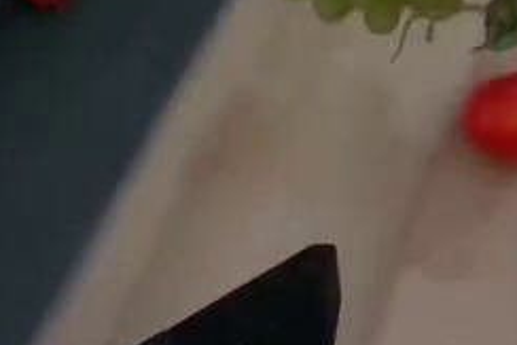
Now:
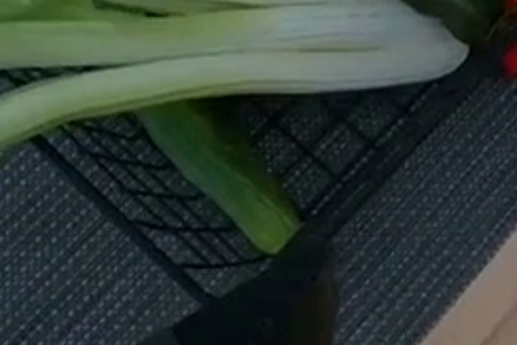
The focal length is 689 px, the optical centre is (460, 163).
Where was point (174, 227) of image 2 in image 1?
out of view
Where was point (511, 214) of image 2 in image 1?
[116, 176]
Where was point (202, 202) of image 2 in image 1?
out of view
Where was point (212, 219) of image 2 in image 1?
out of view
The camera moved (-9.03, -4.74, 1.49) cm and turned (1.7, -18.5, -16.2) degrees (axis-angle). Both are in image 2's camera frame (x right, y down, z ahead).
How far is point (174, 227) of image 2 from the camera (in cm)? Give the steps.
Same point in image 1: out of view, so can't triangulate
Depth by eye ≈ 37.9 cm
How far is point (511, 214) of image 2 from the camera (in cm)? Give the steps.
Same point in image 1: (116, 176)
Lens distortion: small
Corrected for the turn = (116, 176) rotated by (-1.7, 18.5, 16.2) degrees = (366, 136)
Parallax in x = 366 - 511 = -145 px
Pixels from centre = 366 - 460 = -94 px
Depth = (focal length * move right - pixels from centre * move ahead) / parallax = (689 * (-9.03) - (-94) * 1.49) / (-145) = (-6221.67 - (-140.06)) / (-145) = -6081.61 / (-145) = 41.9 cm
